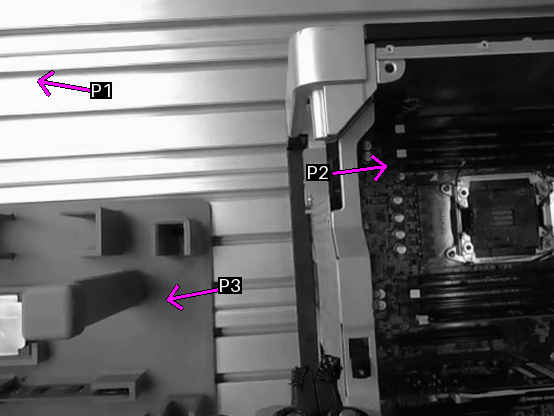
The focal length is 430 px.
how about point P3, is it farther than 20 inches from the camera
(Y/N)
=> N
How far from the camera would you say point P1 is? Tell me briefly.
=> The camera sees point P1 at a depth of 16 inches.
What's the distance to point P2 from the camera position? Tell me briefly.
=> Point P2 sits 15 inches from the camera.
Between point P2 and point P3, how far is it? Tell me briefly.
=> A straight line from point P3 to point P2 would be 9 inches long.
